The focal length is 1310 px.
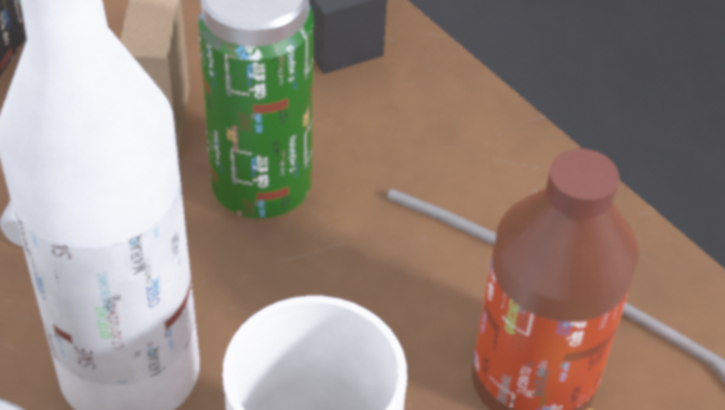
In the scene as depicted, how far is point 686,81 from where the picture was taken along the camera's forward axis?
3.593ft

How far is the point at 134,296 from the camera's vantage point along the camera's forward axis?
0.596m

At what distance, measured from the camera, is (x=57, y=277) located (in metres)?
0.584

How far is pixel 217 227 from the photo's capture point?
76.6 cm

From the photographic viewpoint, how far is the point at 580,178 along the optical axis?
581mm

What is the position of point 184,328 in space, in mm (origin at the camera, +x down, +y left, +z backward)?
(62, 89, -649)

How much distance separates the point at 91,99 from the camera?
1.703 feet

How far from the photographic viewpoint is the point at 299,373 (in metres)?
0.635

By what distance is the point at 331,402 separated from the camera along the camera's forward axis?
0.655 meters

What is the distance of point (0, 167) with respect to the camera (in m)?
0.791
